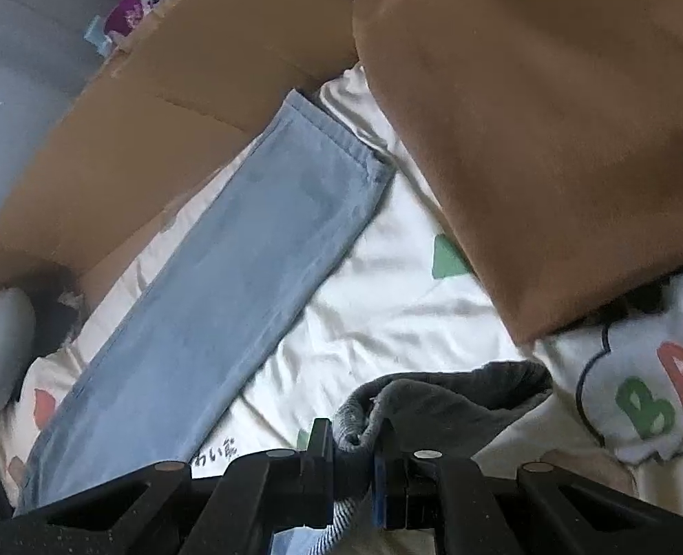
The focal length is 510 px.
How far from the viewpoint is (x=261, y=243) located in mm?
539

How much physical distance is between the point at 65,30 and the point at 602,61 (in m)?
0.678

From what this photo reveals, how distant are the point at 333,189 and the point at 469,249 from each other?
21.6cm

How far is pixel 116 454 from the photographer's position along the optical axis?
24.37 inches

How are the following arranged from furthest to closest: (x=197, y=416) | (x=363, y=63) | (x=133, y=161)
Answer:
(x=133, y=161) → (x=197, y=416) → (x=363, y=63)

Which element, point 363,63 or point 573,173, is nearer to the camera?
point 573,173

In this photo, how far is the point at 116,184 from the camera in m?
0.686

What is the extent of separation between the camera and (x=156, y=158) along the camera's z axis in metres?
0.646

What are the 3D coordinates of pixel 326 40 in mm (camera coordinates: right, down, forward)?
(-17, -248, 495)

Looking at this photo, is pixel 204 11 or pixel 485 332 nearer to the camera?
pixel 485 332

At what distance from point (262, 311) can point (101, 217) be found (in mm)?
413

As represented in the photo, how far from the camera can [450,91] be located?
298mm

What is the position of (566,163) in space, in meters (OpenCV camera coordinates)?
(0.127, -0.066, 0.266)

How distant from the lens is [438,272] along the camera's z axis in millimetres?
383

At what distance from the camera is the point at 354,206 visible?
1.515ft

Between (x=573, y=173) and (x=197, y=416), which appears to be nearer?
(x=573, y=173)

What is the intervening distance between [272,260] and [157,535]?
0.459 metres

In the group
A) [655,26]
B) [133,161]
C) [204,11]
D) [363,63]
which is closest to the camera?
[655,26]

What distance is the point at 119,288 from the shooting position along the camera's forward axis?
736 mm

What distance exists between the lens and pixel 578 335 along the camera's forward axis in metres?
0.301

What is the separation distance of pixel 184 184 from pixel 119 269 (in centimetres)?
22.0

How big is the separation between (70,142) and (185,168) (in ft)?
0.546

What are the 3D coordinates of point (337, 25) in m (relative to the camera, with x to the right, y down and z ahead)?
(-0.005, -0.257, 0.478)
